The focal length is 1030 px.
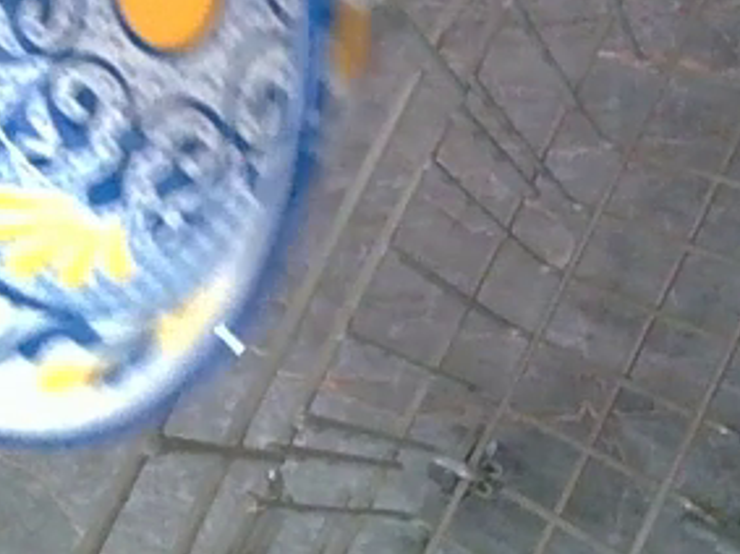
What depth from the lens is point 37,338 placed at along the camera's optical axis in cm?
14.8

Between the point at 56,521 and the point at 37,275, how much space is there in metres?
0.41

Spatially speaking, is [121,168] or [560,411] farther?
[560,411]

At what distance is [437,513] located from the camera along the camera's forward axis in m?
0.45

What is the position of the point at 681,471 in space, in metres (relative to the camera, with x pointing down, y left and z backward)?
(0.079, -0.126, -0.413)

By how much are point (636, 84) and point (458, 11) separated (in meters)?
0.10

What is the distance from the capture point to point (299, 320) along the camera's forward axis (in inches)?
19.79

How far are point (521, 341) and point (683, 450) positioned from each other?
85 millimetres

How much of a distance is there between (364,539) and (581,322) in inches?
5.38

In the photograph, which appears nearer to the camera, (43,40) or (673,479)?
(43,40)

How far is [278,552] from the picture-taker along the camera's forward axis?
478 millimetres

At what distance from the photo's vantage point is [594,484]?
0.43m

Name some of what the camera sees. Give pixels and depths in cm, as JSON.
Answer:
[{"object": "dish rack", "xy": [602, 275], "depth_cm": 44.7}]

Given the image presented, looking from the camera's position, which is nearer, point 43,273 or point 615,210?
point 43,273

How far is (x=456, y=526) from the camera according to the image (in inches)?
17.56

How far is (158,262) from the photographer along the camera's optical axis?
0.15m

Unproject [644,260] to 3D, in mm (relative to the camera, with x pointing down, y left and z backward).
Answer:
(-7, -119, -440)

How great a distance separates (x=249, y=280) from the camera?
120mm
